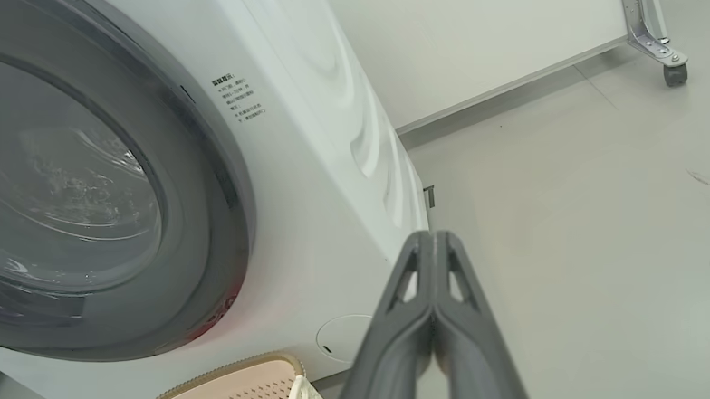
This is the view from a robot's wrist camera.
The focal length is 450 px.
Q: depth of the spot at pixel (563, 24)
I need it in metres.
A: 0.912
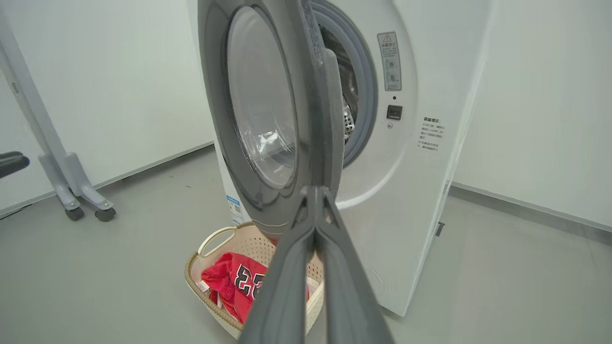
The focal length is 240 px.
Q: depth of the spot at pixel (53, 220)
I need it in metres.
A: 0.856
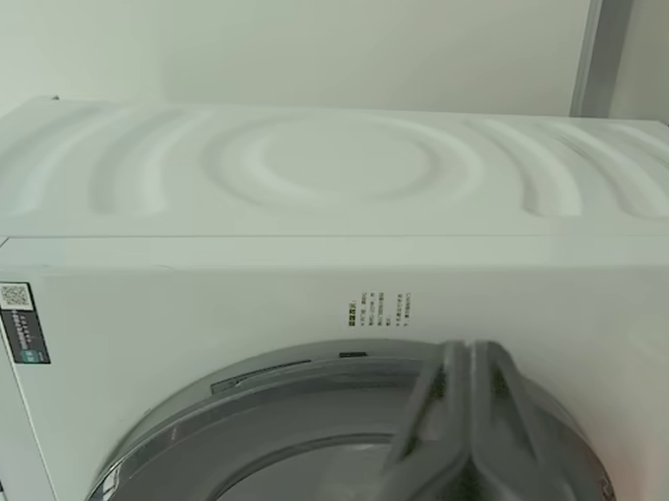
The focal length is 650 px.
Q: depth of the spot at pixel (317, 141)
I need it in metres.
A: 0.678
